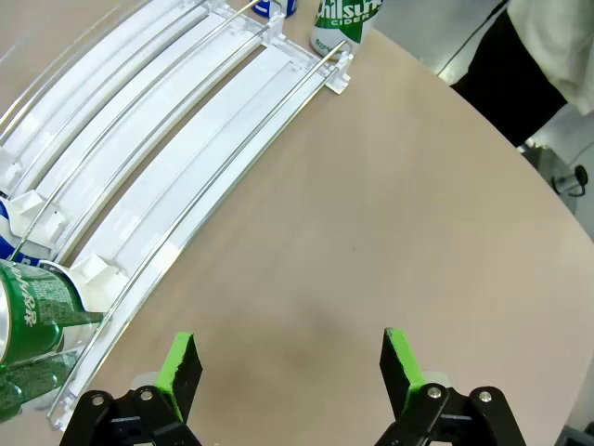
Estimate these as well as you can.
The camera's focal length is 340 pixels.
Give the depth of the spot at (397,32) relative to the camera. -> 149.2 cm
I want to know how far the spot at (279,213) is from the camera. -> 26.6 cm
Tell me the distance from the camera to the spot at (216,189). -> 25.7 cm
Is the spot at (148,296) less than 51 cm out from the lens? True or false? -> true
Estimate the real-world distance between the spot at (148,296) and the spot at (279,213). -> 12.1 cm
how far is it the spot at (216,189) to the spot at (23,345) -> 18.1 cm
